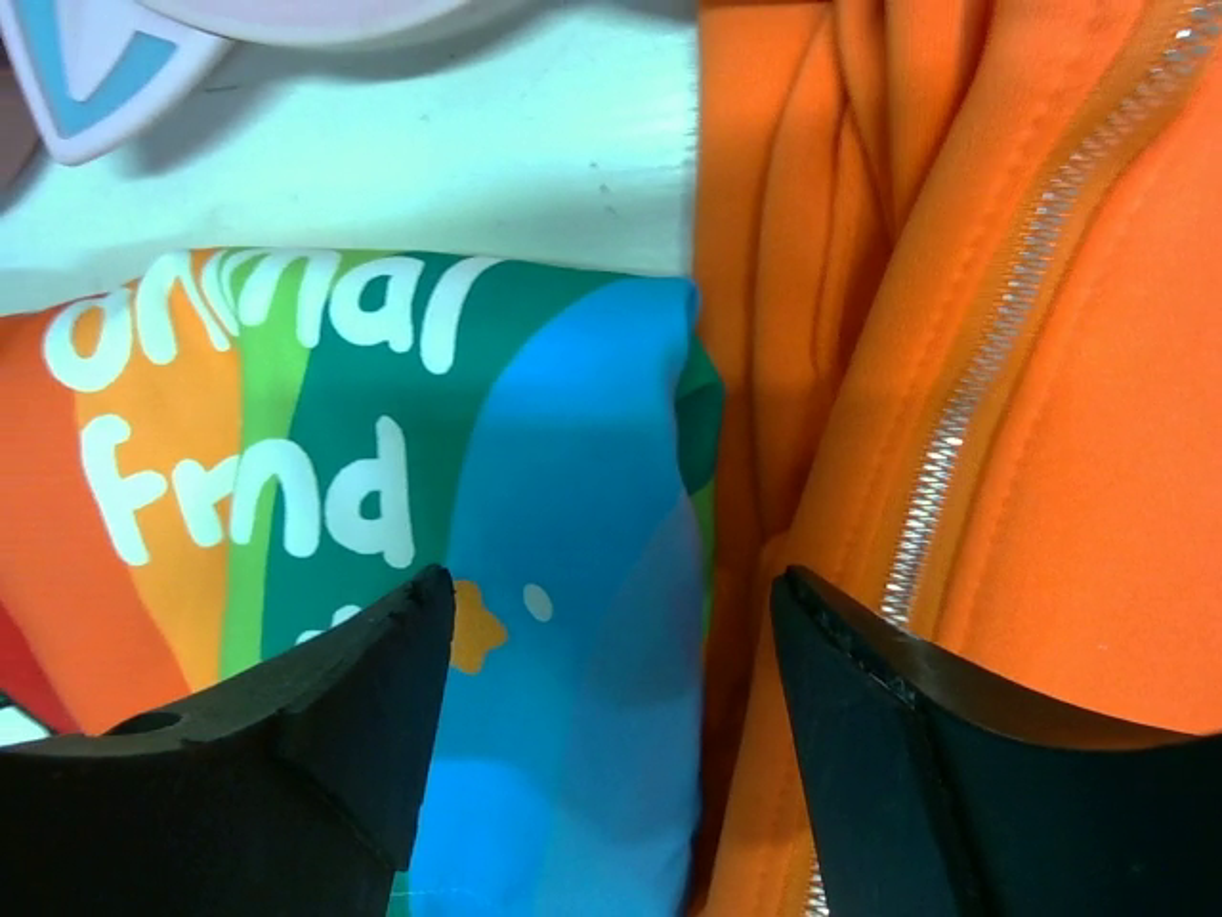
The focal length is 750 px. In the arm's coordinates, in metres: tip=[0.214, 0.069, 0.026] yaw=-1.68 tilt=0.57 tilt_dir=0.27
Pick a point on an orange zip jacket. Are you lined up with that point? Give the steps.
Orange zip jacket: at (1070, 478)
Spot straight below the gripper: (610, 581)
Gap right in the image ~ 0.081 m
Gap up in the image ~ 0.024 m
Image right, in the arm's axes = (cos(yaw), sin(yaw)) = (cos(-1.68), sin(-1.68)) = (-0.109, -0.994)
Image up, in the arm's axes = (-sin(yaw), cos(yaw)) = (0.994, -0.109)
Move = gap right * image right + gap up * image up = 0.081 * (-0.109, -0.994) + 0.024 * (0.994, -0.109) = (0.015, -0.083) m
New position = tip + move = (0.214, 0.069) + (0.015, -0.083) = (0.229, -0.014) m
Length of the move = sqrt(0.015**2 + (-0.083)**2) = 0.084 m
Lined up (within 0.02 m)? 0.084 >= 0.02, so no
